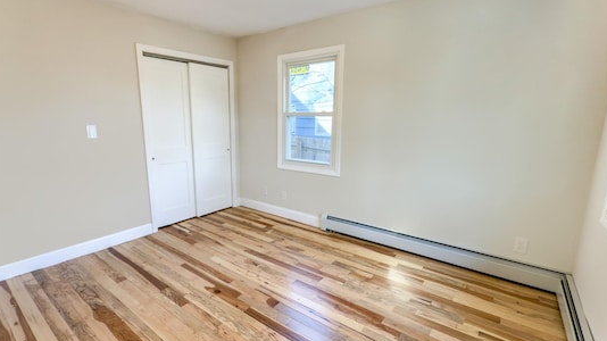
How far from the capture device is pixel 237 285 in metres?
2.33

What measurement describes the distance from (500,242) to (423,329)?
47.0 inches

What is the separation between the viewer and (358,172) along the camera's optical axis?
3259 mm

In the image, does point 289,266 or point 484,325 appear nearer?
point 484,325

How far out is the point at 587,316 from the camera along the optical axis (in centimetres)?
186

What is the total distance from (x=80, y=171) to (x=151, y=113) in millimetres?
960

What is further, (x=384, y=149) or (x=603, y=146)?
(x=384, y=149)

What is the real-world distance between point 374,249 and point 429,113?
143 centimetres

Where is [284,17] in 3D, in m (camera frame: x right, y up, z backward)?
(-0.22, 1.67, -3.22)

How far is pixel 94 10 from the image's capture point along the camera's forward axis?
263cm

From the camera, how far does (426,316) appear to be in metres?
2.05

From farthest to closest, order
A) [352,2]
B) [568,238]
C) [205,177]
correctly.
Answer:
[205,177] → [352,2] → [568,238]

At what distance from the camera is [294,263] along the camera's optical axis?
2.74 metres

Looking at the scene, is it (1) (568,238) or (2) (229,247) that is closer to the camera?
(1) (568,238)

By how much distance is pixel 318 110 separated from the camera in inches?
139

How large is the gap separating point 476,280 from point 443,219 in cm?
56

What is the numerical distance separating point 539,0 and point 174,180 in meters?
3.83

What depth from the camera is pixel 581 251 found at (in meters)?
2.22

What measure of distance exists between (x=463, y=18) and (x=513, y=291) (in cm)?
223

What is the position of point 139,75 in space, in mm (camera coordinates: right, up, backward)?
(-1746, 1002, -3006)

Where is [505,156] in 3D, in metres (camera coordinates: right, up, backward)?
(1.62, 0.11, -2.49)

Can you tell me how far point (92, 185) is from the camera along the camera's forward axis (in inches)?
109

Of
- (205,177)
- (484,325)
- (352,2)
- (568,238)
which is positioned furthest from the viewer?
(205,177)
